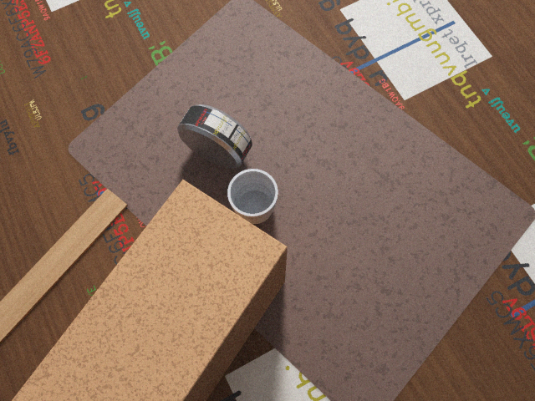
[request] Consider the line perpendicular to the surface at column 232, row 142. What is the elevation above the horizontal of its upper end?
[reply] 43°
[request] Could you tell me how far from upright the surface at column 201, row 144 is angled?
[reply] 0°
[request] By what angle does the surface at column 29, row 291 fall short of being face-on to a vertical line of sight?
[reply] 0°
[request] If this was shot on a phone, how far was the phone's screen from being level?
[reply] 19°
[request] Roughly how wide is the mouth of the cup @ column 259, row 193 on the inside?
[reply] 5.0 cm
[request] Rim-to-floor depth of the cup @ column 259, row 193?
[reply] 4.8 cm
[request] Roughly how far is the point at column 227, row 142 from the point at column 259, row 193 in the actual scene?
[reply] 8.6 cm
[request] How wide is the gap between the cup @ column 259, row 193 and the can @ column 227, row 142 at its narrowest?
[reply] 1.5 cm
